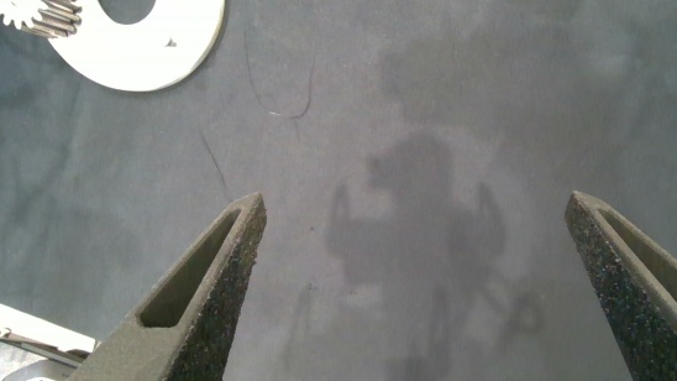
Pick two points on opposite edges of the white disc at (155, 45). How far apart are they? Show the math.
Real size ≈ 11.7 cm
Opposite edges: (52, 45), (211, 45)
Size in the image = 211 − 52 = 159 px
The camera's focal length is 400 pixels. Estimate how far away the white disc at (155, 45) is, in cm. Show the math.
Depth = focal length × real size / size in the image = 400 × 11.7 / 159 = 29.4 cm
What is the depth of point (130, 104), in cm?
29.7
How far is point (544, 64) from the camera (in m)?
0.267
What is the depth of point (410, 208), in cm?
29.4
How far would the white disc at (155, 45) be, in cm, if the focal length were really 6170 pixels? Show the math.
Depth = focal length × real size / size in the image = 6170 × 11.7 / 159 = 454.0 cm
